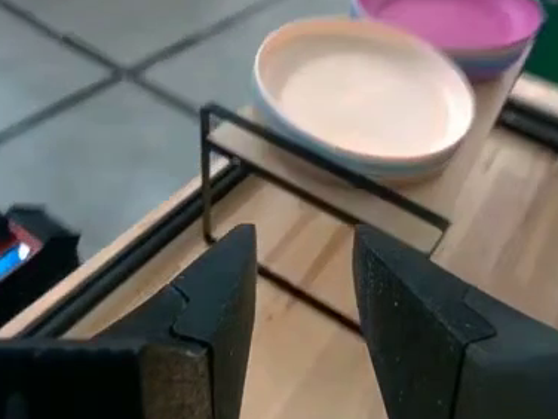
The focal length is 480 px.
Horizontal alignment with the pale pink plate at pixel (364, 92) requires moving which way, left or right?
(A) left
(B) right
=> B
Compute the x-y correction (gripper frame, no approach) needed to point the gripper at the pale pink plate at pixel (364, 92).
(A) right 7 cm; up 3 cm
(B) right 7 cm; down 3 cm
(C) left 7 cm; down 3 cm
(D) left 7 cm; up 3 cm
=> B
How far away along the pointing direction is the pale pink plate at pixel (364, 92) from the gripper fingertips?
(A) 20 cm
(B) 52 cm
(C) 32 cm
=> C
